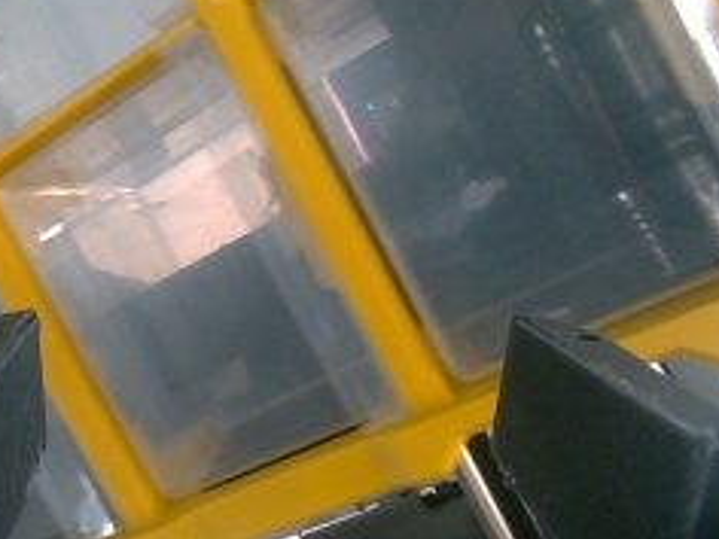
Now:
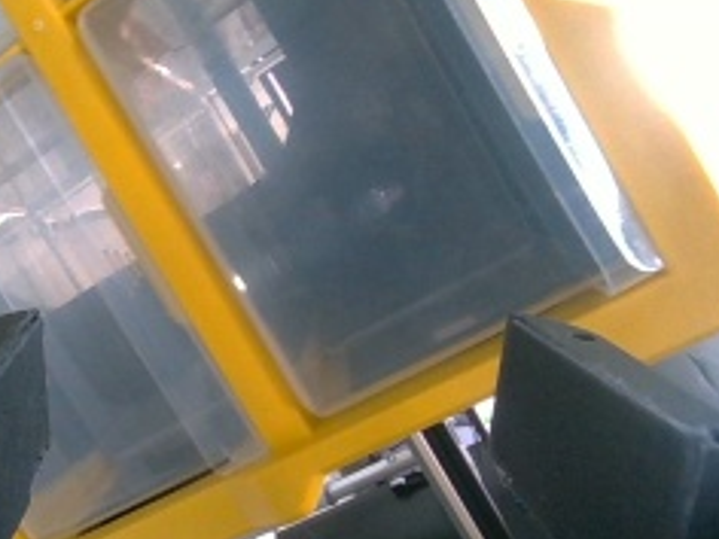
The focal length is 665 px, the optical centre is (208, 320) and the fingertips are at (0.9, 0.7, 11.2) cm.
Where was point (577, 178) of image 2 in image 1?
out of view
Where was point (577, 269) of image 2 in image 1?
out of view
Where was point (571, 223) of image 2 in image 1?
out of view
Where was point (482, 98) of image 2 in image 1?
[654, 79]
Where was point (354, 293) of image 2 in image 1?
[504, 259]
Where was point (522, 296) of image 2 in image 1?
[679, 271]
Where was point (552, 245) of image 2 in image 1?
[716, 222]
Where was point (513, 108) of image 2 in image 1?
[694, 88]
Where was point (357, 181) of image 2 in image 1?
[513, 151]
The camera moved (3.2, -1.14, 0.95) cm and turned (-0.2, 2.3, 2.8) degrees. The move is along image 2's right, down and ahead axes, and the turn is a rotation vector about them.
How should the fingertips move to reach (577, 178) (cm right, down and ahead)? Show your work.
In image 1: out of view, so can't triangulate
Estimated depth: about 13.0 cm
Right of the camera = (x - centre x) * depth / focal length = (577 - 208) * 13.0 / 665 = 7.2 cm
Down from the camera = (y - centre y) * depth / focal length = (178 - 320) * 13.0 / 665 = -2.8 cm
Offset = (right, down, depth) - fingertips = (7.2, -2.8, 13.0) - (0.9, 0.7, 11.2) = (6.3, -3.5, 1.8) cm
Between the fingers? no
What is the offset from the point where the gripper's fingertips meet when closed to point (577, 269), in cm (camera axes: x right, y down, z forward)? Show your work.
In image 1: out of view, so can't triangulate
Estimated depth: about 13.9 cm
Right of the camera = (x - centre x) * depth / focal length = (577 - 208) * 13.9 / 665 = 7.7 cm
Down from the camera = (y - centre y) * depth / focal length = (269 - 320) * 13.9 / 665 = -1.1 cm
Offset = (right, down, depth) - fingertips = (7.7, -1.1, 13.9) - (0.9, 0.7, 11.2) = (6.8, -1.8, 2.7) cm
Between the fingers? no
